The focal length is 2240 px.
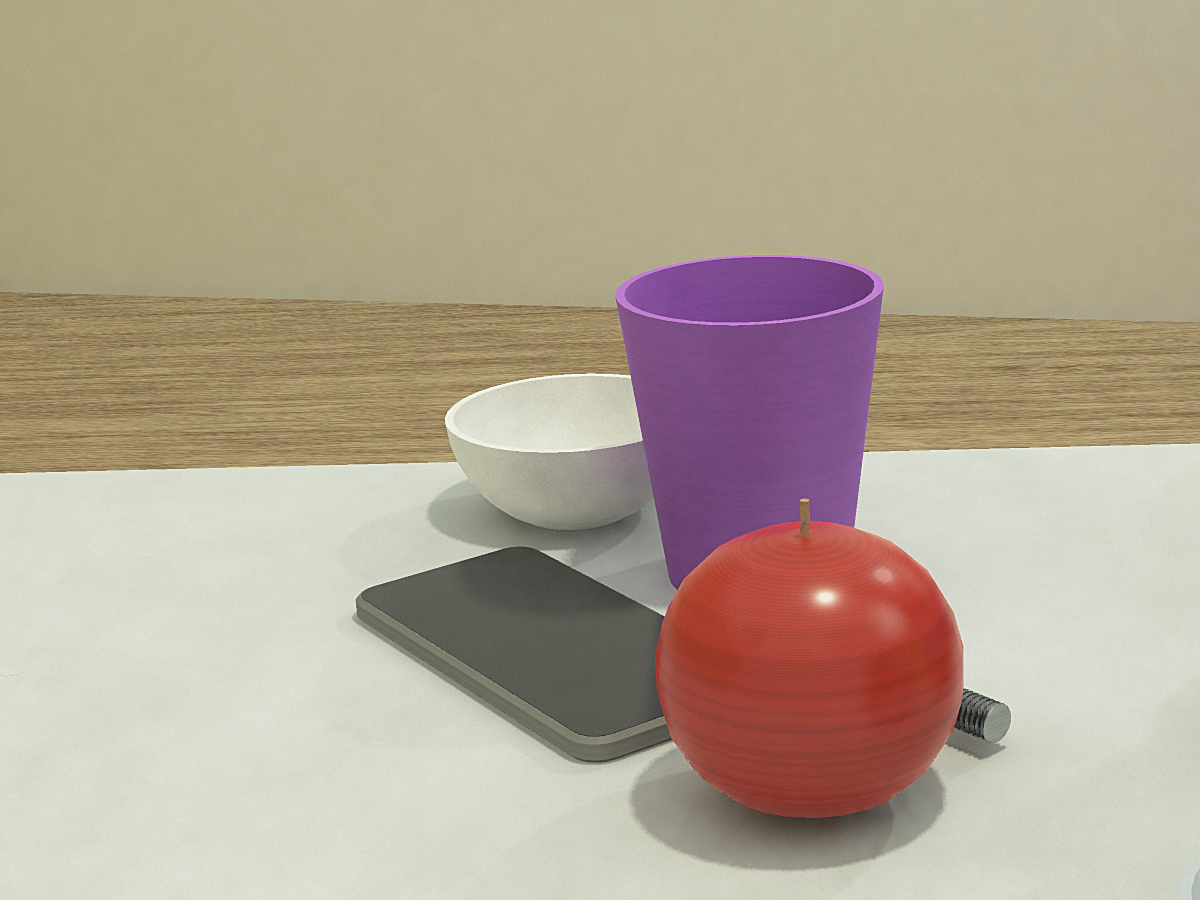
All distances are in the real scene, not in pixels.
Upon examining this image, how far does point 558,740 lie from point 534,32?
293.5 centimetres

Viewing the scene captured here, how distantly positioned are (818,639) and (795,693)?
1.5 cm

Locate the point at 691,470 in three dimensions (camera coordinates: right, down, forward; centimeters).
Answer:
(3.0, 0.7, 72.6)

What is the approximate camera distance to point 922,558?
0.77 meters

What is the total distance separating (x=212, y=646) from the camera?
2.413 ft

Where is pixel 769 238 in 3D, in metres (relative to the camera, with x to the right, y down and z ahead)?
(0.264, -0.329, 3.489)

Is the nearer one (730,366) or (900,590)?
(900,590)

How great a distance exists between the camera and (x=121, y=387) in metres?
3.33

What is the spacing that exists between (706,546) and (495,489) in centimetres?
9.9

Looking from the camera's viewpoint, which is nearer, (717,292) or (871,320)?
(871,320)

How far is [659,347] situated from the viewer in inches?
28.08

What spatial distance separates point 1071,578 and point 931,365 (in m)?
2.49

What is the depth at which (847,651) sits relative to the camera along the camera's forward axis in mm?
564

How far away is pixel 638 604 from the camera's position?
72.8 centimetres

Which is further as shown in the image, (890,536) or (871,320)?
(890,536)

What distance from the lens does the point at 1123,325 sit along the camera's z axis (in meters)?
3.35

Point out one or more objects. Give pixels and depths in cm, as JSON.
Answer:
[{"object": "bowl", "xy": [555, 424], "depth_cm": 86.6}]

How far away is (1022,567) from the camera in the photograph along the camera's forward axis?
761 mm
